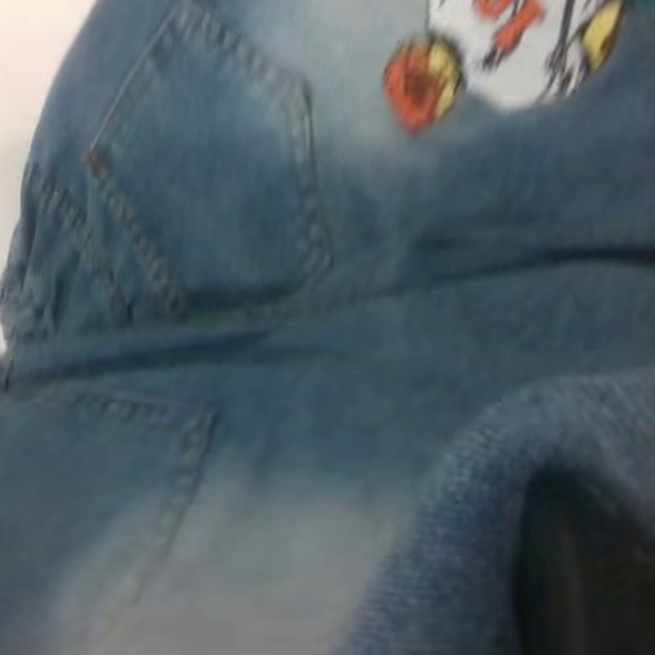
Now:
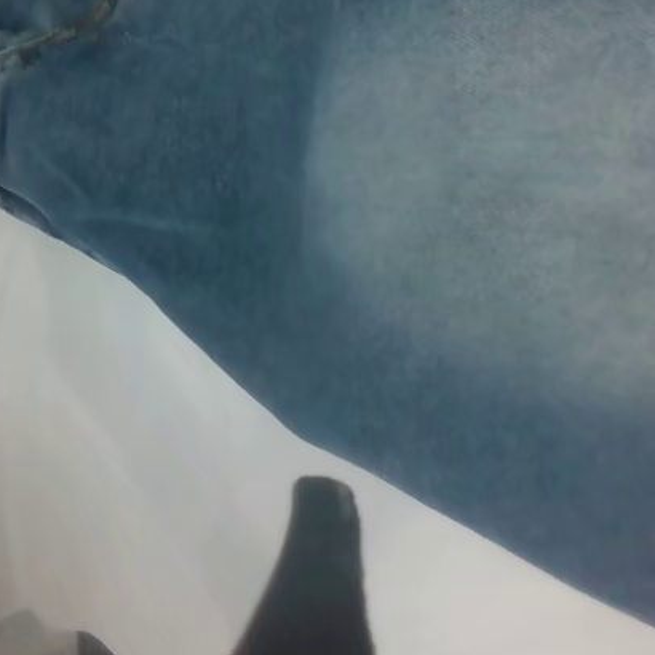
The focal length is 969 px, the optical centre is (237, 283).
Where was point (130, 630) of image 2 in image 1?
out of view
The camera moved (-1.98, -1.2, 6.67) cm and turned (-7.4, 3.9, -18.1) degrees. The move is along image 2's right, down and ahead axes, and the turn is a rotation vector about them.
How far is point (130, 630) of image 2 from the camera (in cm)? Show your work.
In image 1: out of view, so can't triangulate
Estimated depth ≈ 43.1 cm
